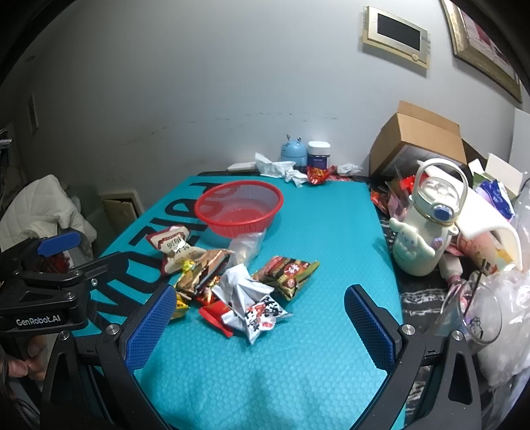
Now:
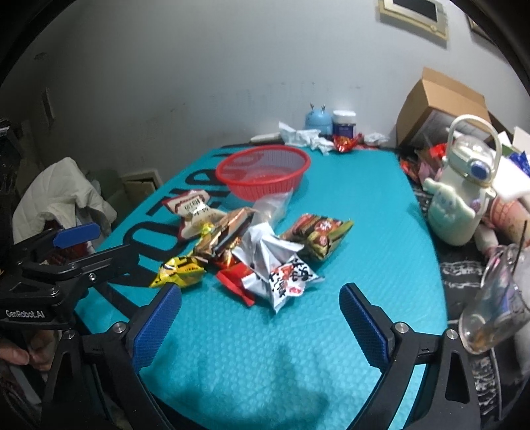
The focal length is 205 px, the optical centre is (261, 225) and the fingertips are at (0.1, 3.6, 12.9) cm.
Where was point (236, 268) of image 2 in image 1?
[215, 306]
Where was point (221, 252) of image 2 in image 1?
[202, 289]
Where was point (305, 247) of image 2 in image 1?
[275, 288]
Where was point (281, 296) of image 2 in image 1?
[255, 330]
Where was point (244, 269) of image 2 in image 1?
[223, 306]
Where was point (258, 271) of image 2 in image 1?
[235, 309]
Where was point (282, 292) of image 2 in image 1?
[256, 326]
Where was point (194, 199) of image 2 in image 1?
[176, 237]
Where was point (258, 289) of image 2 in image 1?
[236, 324]
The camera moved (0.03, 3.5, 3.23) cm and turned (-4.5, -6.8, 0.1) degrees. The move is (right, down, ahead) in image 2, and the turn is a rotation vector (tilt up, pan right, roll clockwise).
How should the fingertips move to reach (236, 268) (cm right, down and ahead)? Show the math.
Same point in image 1: (215, 306)
Lens distortion: too large to triangulate
Depth by eye ≈ 22.3 cm
Right of the camera = (x - centre x) * depth / focal length = (236 - 261) * 22.3 / 205 = -2.7 cm
Down from the camera = (y - centre y) * depth / focal length = (268 - 225) * 22.3 / 205 = 4.7 cm
Offset = (right, down, depth) - fingertips = (-2.7, 4.7, 22.3) - (0.1, 3.6, 12.9) = (-2.8, 1.1, 9.4) cm
Would closing now pinch that exact spot? no
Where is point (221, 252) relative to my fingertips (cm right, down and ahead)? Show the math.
Same point in image 1: (202, 289)
Lens distortion: too large to triangulate
Depth by eye ≈ 25.2 cm
Right of the camera = (x - centre x) * depth / focal length = (221 - 261) * 25.2 / 205 = -4.9 cm
Down from the camera = (y - centre y) * depth / focal length = (252 - 225) * 25.2 / 205 = 3.3 cm
Offset = (right, down, depth) - fingertips = (-4.9, 3.3, 25.2) - (0.1, 3.6, 12.9) = (-5.0, -0.3, 12.3) cm
Would closing now pinch that exact spot? no
